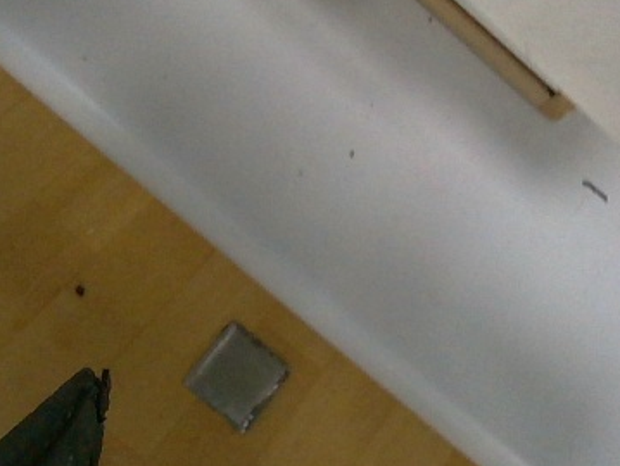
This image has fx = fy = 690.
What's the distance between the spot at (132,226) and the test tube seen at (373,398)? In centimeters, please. Not in this picture
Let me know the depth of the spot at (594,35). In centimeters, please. 17.0 cm
